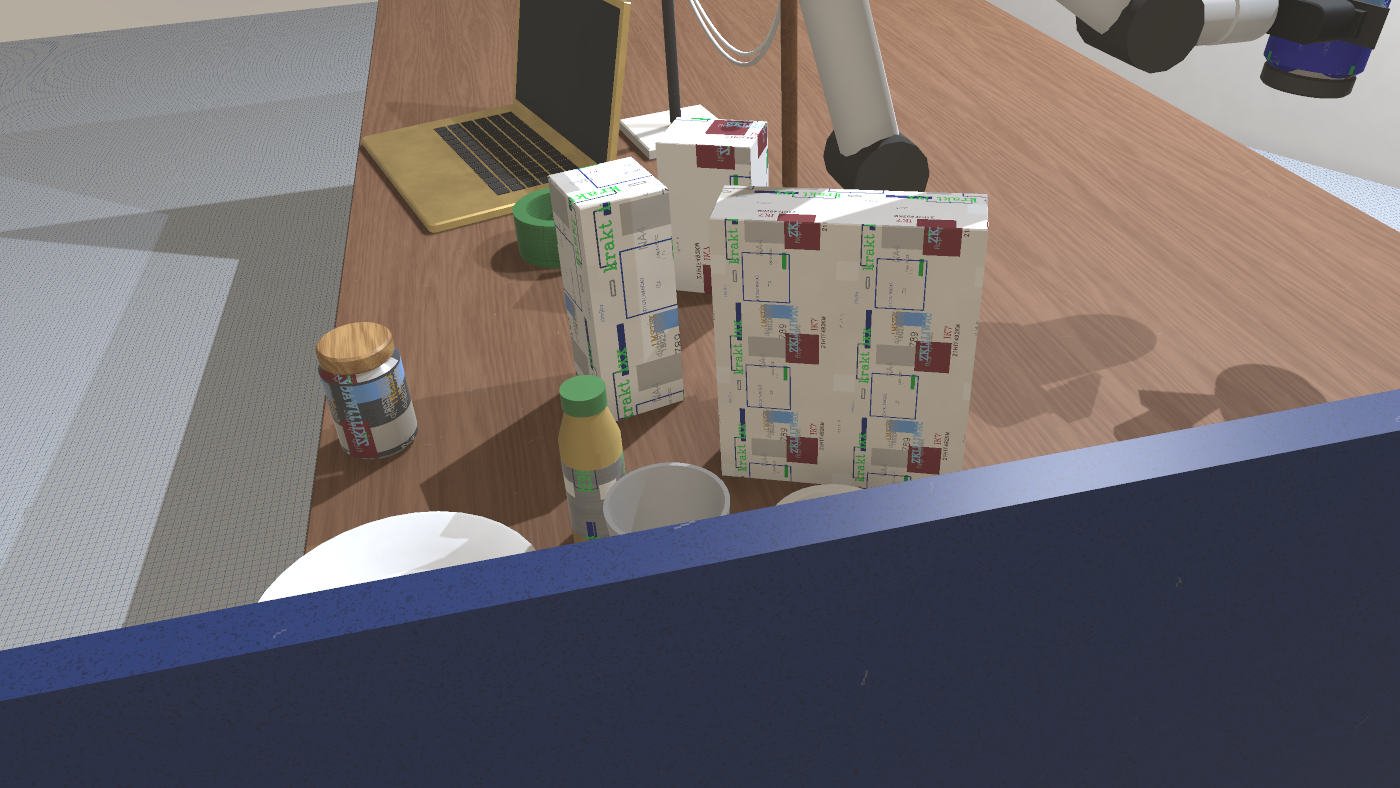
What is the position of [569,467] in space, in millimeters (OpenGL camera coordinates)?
(-86, -49, -700)

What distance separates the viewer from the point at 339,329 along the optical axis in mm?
826

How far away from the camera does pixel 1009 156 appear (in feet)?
4.197

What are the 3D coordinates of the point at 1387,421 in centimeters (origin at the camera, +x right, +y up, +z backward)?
(22.9, -0.9, -35.2)

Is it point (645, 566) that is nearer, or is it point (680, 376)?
point (645, 566)

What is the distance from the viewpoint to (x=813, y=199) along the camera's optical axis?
69.9 cm

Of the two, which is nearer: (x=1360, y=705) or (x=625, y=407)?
(x=1360, y=705)

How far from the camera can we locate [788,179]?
3.546 ft

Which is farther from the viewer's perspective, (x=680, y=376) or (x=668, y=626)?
(x=680, y=376)

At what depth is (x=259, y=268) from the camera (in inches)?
105.11

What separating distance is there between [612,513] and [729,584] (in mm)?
313

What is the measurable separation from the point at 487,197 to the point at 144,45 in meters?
4.049

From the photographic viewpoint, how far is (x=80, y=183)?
3.212 meters

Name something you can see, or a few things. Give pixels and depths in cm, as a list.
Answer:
- box [845, 331]: 71.1 cm

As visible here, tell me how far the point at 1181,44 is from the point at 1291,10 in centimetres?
10.9

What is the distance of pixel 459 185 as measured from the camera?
126.7cm

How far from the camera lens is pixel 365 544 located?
2.427 ft

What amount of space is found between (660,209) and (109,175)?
3.092m
